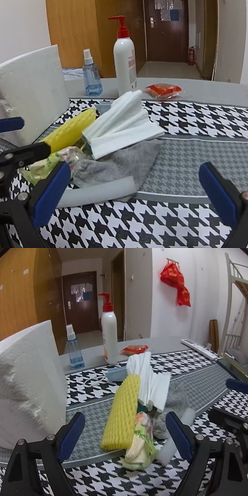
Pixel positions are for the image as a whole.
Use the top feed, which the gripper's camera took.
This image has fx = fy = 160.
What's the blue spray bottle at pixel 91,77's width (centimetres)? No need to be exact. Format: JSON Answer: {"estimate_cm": 4}
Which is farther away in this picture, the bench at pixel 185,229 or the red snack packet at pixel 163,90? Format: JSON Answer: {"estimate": "red snack packet"}
